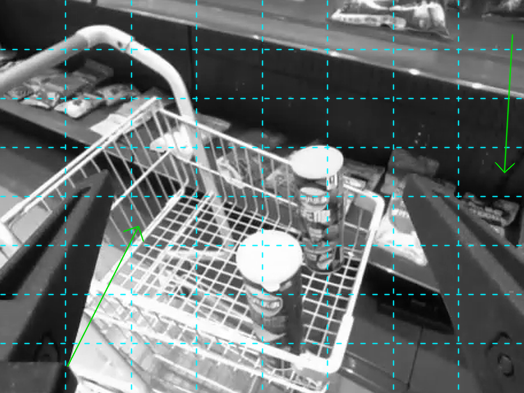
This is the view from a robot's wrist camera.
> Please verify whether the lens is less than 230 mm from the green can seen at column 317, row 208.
No
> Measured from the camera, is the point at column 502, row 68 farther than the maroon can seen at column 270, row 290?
Yes
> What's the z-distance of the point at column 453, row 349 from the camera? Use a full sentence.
From where the picture was taken, the point at column 453, row 349 is about 1068 mm away.
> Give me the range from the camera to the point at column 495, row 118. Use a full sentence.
The depth at the point at column 495, row 118 is 842 mm.
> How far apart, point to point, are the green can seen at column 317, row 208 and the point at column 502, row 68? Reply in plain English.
Straight-line distance, the green can seen at column 317, row 208 to the point at column 502, row 68: 294 mm.
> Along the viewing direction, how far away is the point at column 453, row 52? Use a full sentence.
From the viewpoint of this photo, the point at column 453, row 52 is 521 mm away.
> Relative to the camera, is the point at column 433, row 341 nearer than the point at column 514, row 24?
No
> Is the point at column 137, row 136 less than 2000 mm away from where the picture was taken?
Yes
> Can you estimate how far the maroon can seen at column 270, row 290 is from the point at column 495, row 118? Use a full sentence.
The segment joining the point at column 495, row 118 and the maroon can seen at column 270, row 290 has a length of 724 mm.
